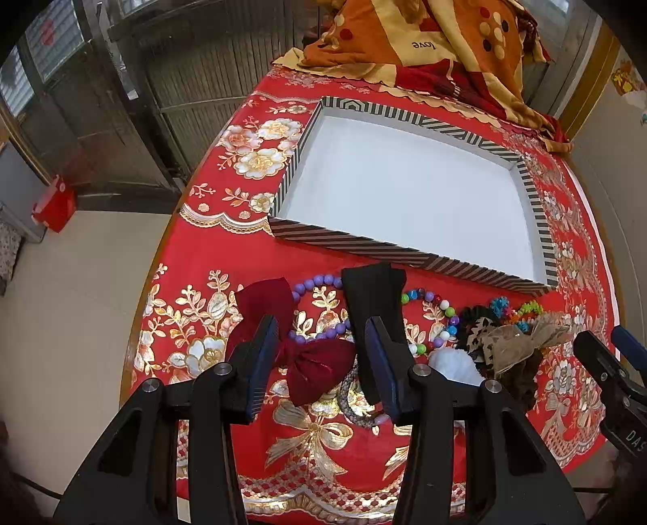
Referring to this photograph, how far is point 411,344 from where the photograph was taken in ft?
0.65

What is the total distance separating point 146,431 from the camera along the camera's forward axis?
0.05m

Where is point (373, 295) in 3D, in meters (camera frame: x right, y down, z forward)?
(0.040, 0.024, 0.185)

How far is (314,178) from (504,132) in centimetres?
44.5

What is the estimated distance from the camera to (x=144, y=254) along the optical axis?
1146 millimetres

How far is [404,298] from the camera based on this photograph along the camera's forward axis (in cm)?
21.3

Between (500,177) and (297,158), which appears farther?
(500,177)

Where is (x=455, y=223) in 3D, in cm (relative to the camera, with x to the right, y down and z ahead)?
(15.6, -4.7, 25.4)

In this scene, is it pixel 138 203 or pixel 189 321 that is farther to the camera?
pixel 138 203

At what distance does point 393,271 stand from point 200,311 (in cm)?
17.7

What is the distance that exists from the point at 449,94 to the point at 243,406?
590mm

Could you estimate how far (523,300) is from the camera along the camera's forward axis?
0.717ft

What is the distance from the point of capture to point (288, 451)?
0.17m

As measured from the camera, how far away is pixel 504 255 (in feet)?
0.79

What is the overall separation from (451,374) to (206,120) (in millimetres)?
1128

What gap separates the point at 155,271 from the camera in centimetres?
21.4

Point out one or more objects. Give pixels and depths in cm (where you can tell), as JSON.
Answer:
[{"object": "red bag", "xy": [55, 201]}, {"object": "multicolour bead bracelet", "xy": [442, 317]}, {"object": "purple bead bracelet", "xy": [313, 282]}, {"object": "dark red bow", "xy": [319, 365], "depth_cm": 18.2}]

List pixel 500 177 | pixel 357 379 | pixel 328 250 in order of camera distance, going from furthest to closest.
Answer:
pixel 500 177, pixel 328 250, pixel 357 379
